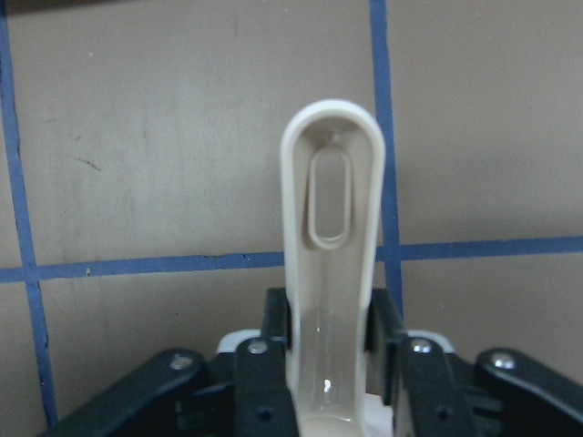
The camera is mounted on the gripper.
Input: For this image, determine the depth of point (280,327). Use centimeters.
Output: 12 centimeters
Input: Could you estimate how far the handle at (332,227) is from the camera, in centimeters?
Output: 25 centimeters
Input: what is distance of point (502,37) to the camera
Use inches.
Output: 10 inches
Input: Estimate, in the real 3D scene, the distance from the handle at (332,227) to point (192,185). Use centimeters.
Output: 9 centimeters
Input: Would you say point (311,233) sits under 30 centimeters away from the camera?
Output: yes
